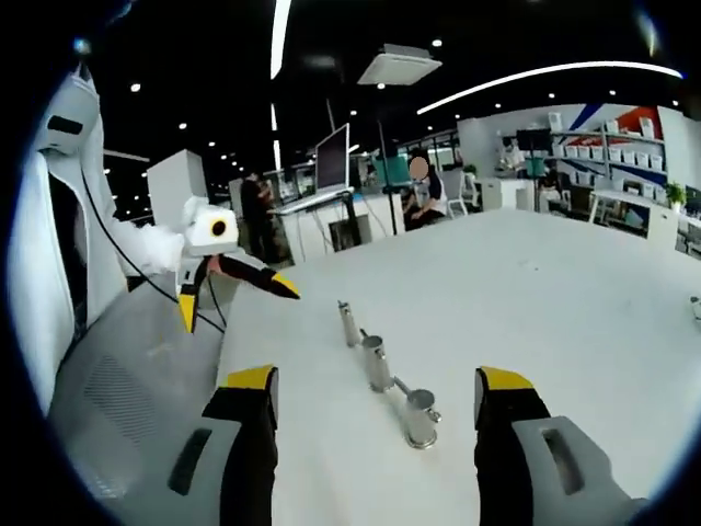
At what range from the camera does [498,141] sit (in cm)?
420.3

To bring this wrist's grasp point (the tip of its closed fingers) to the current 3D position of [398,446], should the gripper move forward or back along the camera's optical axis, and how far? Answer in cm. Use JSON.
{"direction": "forward", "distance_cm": 2.7}

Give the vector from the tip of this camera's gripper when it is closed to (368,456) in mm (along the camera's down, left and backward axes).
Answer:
(97, 0, -22)

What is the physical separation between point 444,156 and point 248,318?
19.888 ft

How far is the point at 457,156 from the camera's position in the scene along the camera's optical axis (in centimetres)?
499.5

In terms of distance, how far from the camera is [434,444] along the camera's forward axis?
0.482 feet

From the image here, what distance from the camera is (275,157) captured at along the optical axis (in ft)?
14.997

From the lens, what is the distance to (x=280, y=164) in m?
4.700

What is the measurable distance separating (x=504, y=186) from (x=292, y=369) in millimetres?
3577

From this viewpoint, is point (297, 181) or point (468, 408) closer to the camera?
point (468, 408)

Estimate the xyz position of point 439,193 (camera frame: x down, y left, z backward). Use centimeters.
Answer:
(-82.6, -83.9, -239.2)

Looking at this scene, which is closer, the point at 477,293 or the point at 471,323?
the point at 471,323

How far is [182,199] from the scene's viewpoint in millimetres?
3319

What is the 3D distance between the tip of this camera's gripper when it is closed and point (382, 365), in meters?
0.082

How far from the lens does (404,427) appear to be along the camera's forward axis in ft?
0.558

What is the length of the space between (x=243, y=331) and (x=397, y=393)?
0.975ft

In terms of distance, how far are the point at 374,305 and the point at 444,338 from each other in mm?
143

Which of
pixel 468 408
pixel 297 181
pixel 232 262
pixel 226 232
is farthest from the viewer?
pixel 297 181

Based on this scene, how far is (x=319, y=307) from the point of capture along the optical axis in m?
0.411

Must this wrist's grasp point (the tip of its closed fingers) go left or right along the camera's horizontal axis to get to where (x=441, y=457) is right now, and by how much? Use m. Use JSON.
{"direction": "right", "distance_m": 0.059}

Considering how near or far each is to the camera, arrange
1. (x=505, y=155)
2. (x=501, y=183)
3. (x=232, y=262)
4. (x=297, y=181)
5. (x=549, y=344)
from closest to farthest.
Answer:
(x=549, y=344)
(x=232, y=262)
(x=501, y=183)
(x=505, y=155)
(x=297, y=181)

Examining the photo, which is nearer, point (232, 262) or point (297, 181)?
point (232, 262)

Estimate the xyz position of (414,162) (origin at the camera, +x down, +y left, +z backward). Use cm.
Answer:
(-105.3, -50.4, -212.0)

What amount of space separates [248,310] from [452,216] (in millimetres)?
2450

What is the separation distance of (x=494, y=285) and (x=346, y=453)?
348mm

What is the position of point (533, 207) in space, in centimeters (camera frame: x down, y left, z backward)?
(-100.5, -283.6, -302.5)

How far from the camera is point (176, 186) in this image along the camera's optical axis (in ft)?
10.511
